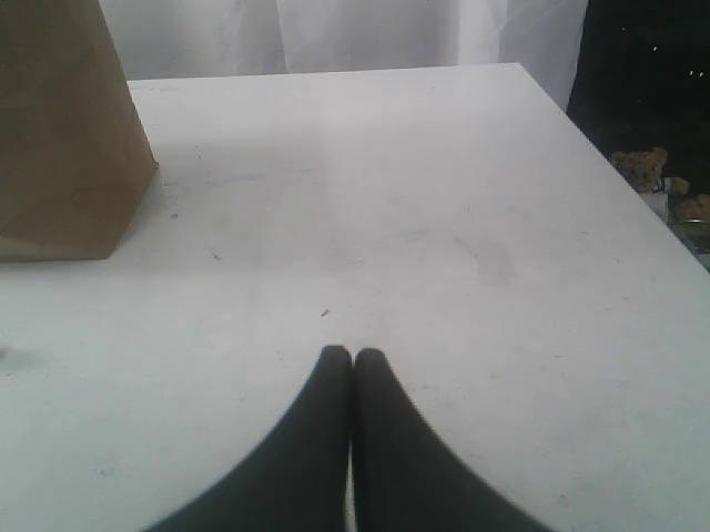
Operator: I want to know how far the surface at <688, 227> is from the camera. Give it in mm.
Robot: 1349mm.
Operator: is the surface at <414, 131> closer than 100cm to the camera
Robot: Yes.
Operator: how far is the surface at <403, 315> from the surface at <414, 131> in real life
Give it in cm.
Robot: 27.0cm.
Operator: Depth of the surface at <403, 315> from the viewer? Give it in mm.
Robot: 354mm.
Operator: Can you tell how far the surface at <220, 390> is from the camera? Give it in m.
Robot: 0.311m.
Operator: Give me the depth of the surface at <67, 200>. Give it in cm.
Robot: 38.1cm.
